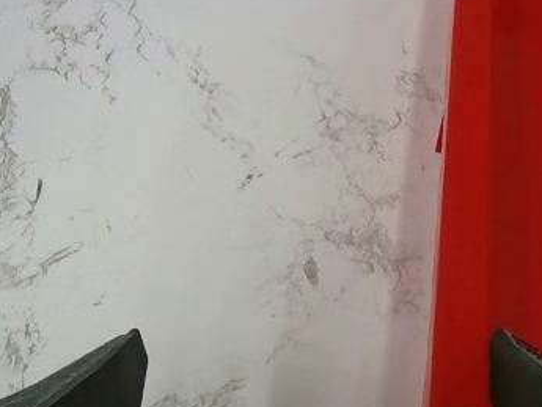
The distance from the camera to the spot at [379, 315] comes out to 233 millimeters.
The spot at [299, 54] and the spot at [330, 335] differ in depth, and the closer of them is the spot at [330, 335].
The spot at [96, 293] lies at roughly 245 millimeters from the camera.
In this photo, of the spot at [294, 161] and the spot at [65, 49], the one closer to the camera is the spot at [294, 161].
By my estimate, the spot at [211, 244] is 257 millimeters from the camera.
The distance separating the spot at [96, 293] and the spot at [330, 335] is roughly 93 millimeters.
